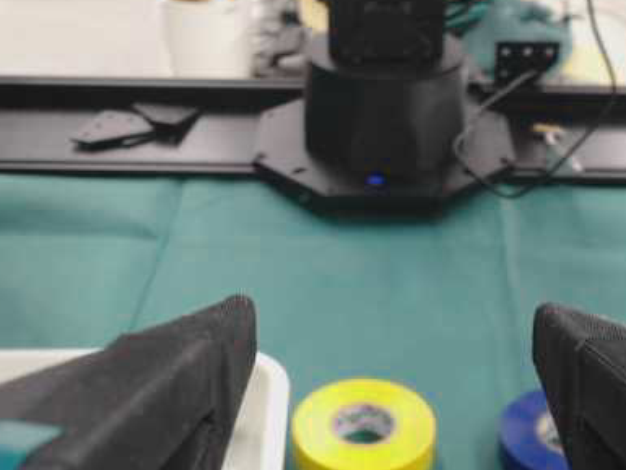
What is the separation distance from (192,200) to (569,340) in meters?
0.674

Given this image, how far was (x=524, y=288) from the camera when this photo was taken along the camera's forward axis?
68.8cm

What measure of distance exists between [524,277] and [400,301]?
91mm

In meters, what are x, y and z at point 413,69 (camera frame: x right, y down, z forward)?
(0.074, -0.122, 0.763)

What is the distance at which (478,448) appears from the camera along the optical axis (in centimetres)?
55.0

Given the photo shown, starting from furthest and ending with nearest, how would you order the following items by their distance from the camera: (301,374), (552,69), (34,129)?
(552,69) > (34,129) > (301,374)

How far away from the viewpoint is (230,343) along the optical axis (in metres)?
0.151

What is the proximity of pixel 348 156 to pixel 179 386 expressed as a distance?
0.670m

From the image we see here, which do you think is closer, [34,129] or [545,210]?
[545,210]

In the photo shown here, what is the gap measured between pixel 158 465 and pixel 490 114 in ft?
2.617

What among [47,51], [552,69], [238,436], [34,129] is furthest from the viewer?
[47,51]

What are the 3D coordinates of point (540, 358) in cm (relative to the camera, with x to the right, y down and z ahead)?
(3.5, 1.9, 15.9)

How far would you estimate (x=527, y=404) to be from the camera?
55.7 cm

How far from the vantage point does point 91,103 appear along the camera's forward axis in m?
0.957

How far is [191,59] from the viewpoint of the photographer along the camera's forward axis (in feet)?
8.126

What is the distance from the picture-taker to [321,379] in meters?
0.604

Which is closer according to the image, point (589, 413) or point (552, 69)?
point (589, 413)

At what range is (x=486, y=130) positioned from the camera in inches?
33.69

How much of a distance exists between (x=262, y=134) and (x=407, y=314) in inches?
10.24

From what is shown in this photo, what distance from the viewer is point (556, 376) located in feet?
0.486

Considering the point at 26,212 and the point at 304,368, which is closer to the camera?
the point at 304,368

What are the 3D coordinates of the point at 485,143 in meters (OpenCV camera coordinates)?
(0.140, -0.074, 0.836)

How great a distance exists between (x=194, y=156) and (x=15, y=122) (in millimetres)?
179
